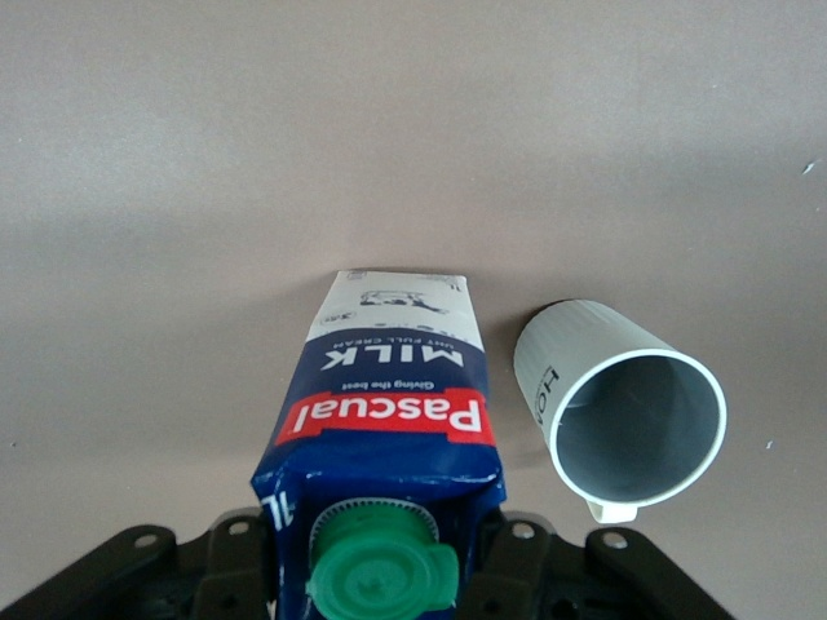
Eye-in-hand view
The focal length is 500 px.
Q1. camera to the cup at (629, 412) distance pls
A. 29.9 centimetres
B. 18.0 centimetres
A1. A. 29.9 centimetres

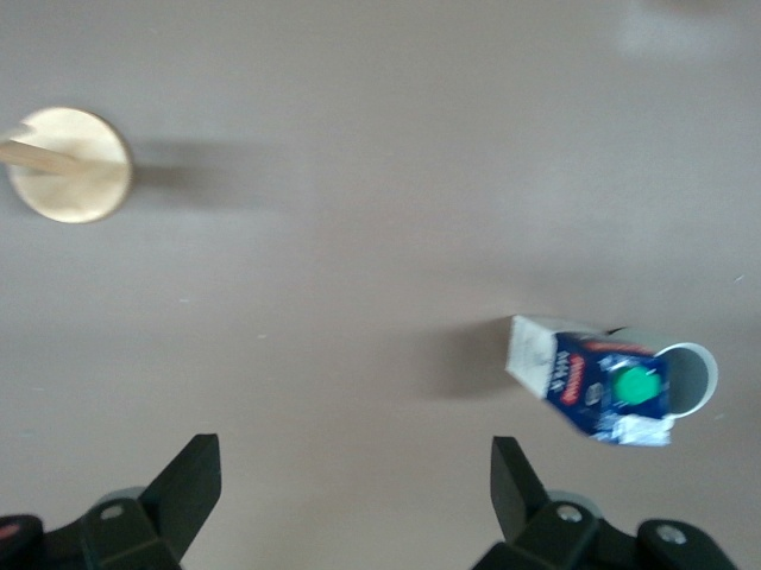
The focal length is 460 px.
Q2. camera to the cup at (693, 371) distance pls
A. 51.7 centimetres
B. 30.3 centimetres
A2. A. 51.7 centimetres

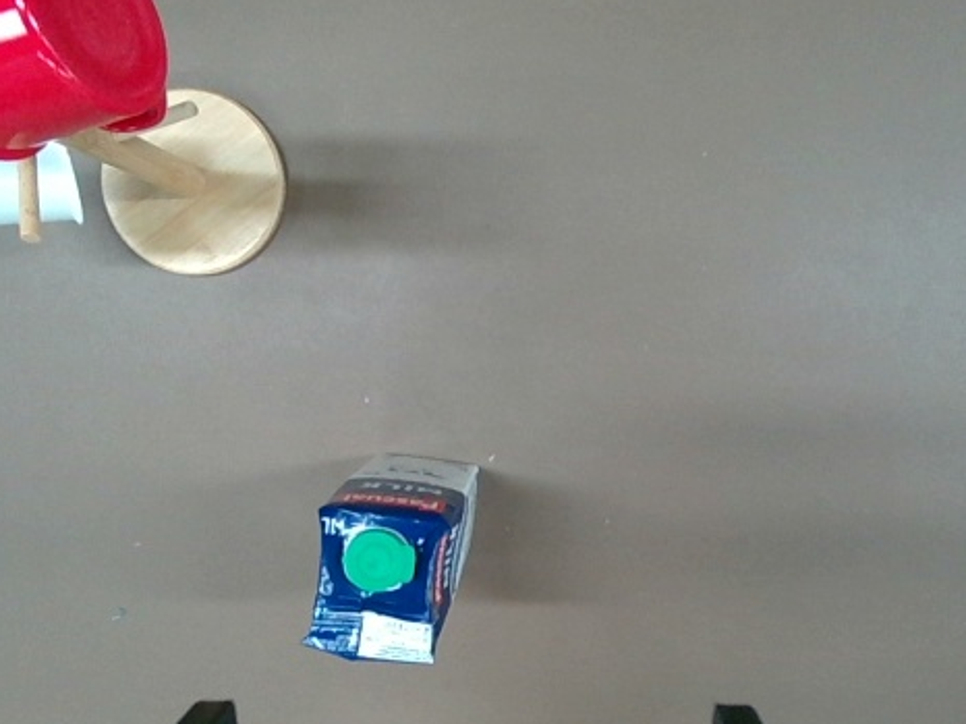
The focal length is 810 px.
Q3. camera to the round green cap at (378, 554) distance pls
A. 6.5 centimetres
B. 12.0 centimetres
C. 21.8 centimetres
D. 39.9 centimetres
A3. D. 39.9 centimetres

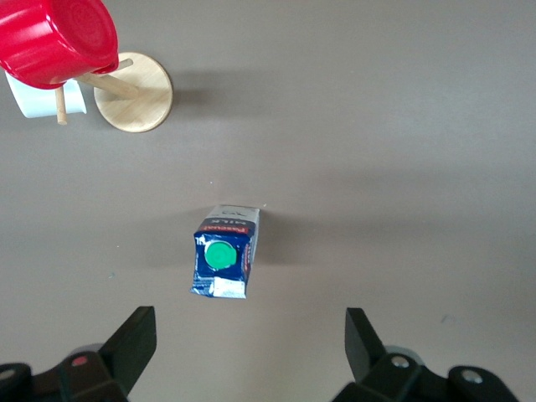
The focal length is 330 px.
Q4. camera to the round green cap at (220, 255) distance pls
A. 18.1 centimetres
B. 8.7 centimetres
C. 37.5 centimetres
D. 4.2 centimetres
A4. C. 37.5 centimetres

